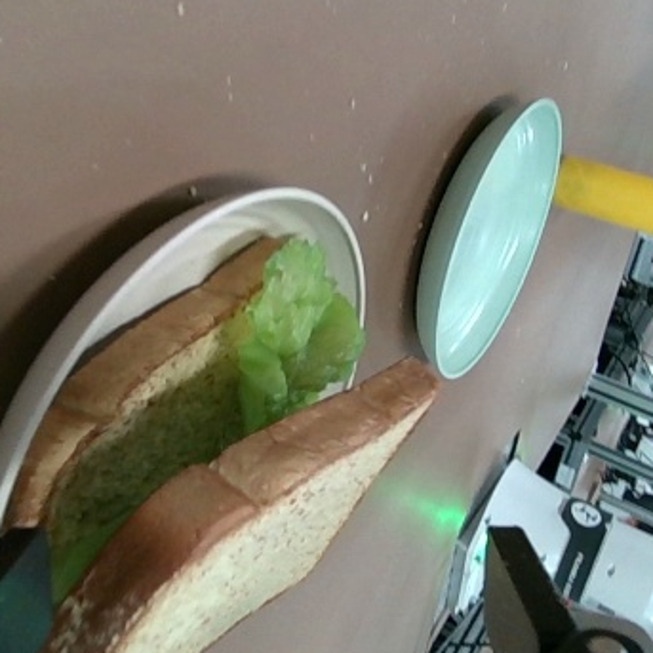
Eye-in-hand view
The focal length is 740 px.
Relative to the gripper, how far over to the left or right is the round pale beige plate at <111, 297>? Taken left-right from the claw, the round pale beige plate at <111, 297> is located 47 millimeters to the left.
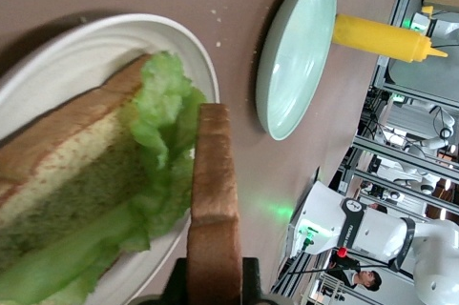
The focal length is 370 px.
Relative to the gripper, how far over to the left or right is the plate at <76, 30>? Taken left-right from the claw, the plate at <76, 30> is located 61 millimeters to the left.
